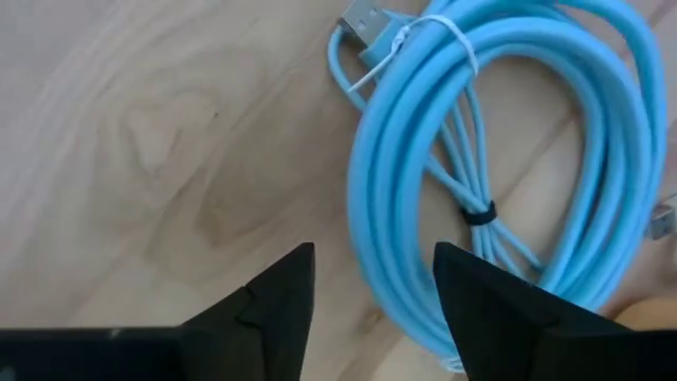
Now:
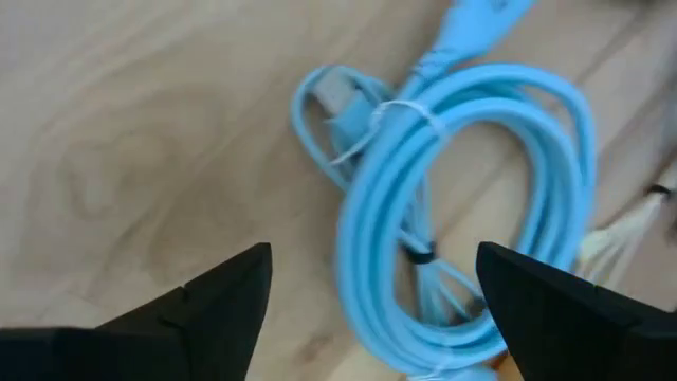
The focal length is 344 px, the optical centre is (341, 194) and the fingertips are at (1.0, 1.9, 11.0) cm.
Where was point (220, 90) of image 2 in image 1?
[260, 44]
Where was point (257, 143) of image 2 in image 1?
[299, 97]
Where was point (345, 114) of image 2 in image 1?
[376, 41]
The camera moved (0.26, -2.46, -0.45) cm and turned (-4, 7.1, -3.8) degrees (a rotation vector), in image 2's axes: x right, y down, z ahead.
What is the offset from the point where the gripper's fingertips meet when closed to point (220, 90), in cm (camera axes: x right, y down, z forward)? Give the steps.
Match in image 1: (260, 44)
Lens distortion: small
Without the rotation = (260, 44) rotated by (4, -7.1, 3.8) degrees = (222, 1)
Parallax in y = 1 − 90 = -89 px
Pixels from centre = 1 − 194 = -193 px
Depth = (focal length × move down − pixels from centre × move ahead) / parallax = (344 × (-2.46) − (-193) × (-0.45)) / (-89) = (-846.24 − 86.85) / (-89) = -933.09 / (-89) = 10.5 cm
Right of the camera = (x − centre x) × depth / focal length = (220 − 341) × 10.5 / 344 = -3.7 cm
Down from the camera = (y − centre y) × depth / focal length = (90 − 194) × 10.5 / 344 = -3.2 cm
Offset = (right, down, depth) − fingertips = (-3.7, -3.2, 10.5) − (1.0, 1.9, 11.0) = (-4.7, -5.1, -0.5) cm
Between the fingers? no
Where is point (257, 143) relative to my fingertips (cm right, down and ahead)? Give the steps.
Match in image 1: (299, 97)
Lens distortion: small
Without the rotation = (299, 97) rotated by (4, -7.1, 3.8) degrees = (261, 64)
Parallax in y = 64 − 143 = -79 px
Pixels from centre = 64 − 194 = -130 px
Depth = (focal length × move down − pixels from centre × move ahead) / parallax = (344 × (-2.46) − (-130) × (-0.45)) / (-79) = (-846.24 − 58.5) / (-79) = -904.74 / (-79) = 11.5 cm
Right of the camera = (x − centre x) × depth / focal length = (257 − 341) × 11.5 / 344 = -2.8 cm
Down from the camera = (y − centre y) × depth / focal length = (143 − 194) × 11.5 / 344 = -1.7 cm
Offset = (right, down, depth) − fingertips = (-2.8, -1.7, 11.5) − (1.0, 1.9, 11.0) = (-3.8, -3.6, 0.5) cm
Between the fingers? no
